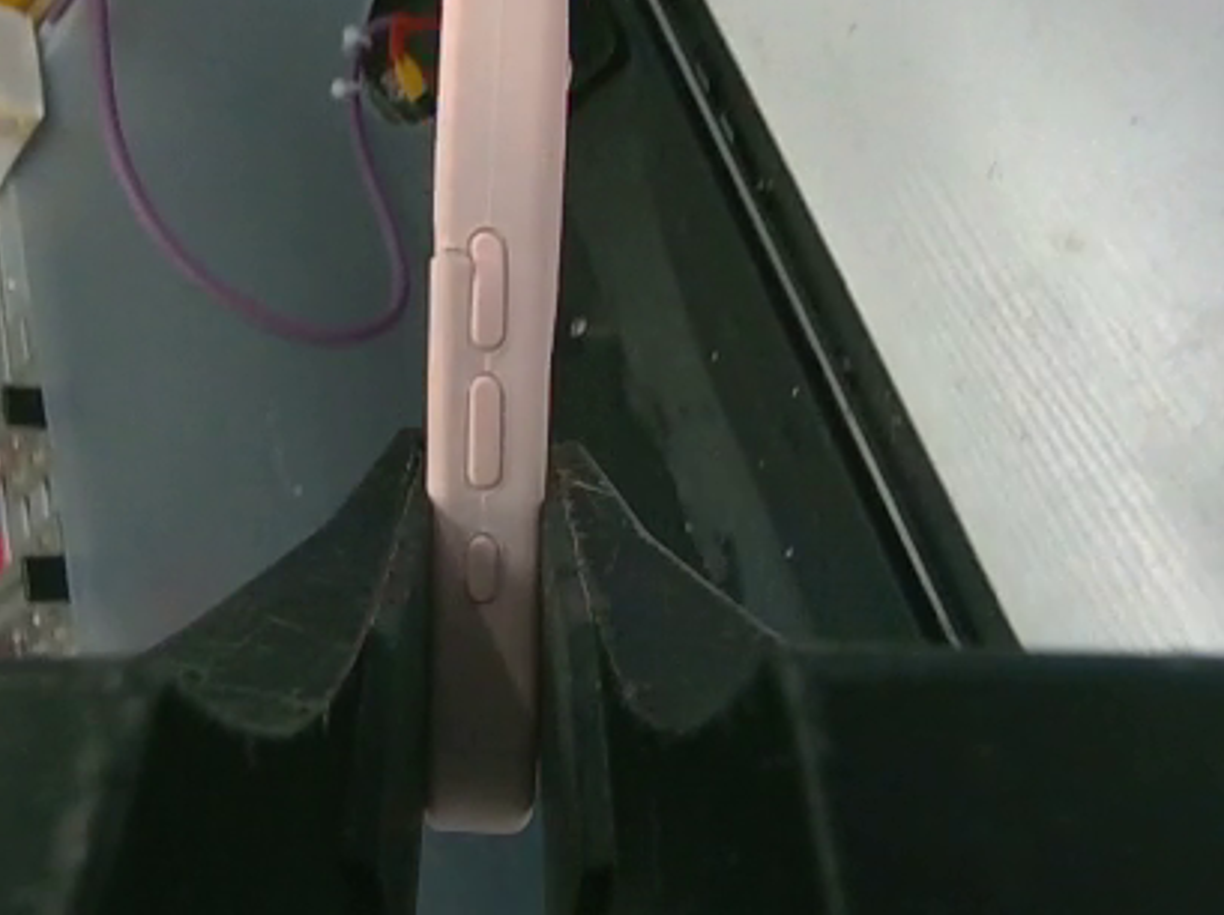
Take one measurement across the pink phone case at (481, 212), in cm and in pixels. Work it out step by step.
Actual size: about 1.3 cm
Edge pixels: (434, 210), (562, 216)
Size in pixels = sqrt((562 - 434)^2 + (216 - 210)^2) = 128 px
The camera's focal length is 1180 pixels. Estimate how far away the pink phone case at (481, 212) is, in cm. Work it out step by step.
Distance from the camera = focal length * actual size / size in pixels = 1180 * 1.3 / 128 = 12.0 cm
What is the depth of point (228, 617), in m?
0.087
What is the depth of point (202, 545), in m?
0.634
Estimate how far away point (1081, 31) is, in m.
0.344
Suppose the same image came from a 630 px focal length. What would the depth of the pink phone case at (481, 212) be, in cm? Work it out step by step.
Distance from the camera = focal length * actual size / size in pixels = 630 * 1.3 / 128 = 6.4 cm
